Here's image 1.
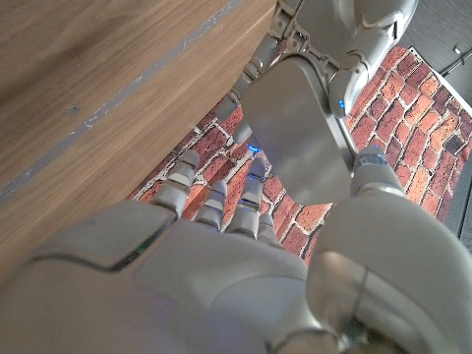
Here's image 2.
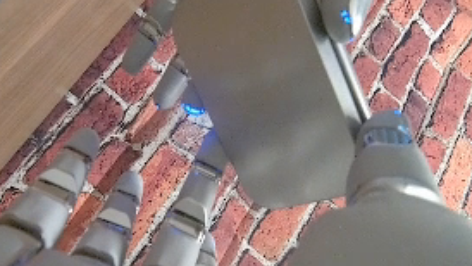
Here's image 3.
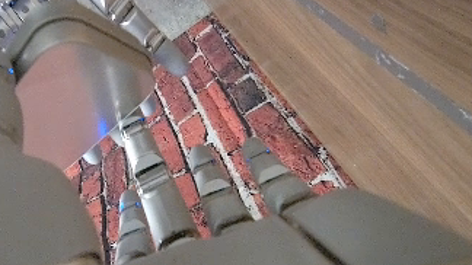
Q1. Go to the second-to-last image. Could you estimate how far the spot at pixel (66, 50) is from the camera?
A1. 50.7 centimeters

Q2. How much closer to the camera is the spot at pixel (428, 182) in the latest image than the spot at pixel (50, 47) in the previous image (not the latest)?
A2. 9.5 centimeters

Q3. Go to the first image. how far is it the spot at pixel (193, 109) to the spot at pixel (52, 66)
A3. 31.6 centimeters

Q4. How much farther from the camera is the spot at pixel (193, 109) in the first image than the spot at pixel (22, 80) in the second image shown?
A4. 10.1 centimeters

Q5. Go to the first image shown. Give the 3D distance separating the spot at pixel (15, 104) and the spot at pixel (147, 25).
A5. 15.2 centimeters

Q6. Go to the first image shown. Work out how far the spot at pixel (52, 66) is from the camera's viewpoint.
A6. 23.3 centimeters

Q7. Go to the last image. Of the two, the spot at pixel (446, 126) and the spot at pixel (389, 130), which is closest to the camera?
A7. the spot at pixel (446, 126)

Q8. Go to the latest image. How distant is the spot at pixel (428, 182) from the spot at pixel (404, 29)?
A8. 14.5 centimeters

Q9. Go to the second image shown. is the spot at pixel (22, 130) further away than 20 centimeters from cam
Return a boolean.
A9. true

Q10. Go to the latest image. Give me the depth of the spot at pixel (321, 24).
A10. 39.9 centimeters

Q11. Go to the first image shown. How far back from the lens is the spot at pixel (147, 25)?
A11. 28.6 centimeters

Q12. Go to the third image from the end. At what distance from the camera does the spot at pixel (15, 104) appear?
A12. 22.9 centimeters

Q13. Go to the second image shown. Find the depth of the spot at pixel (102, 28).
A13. 58.0 centimeters

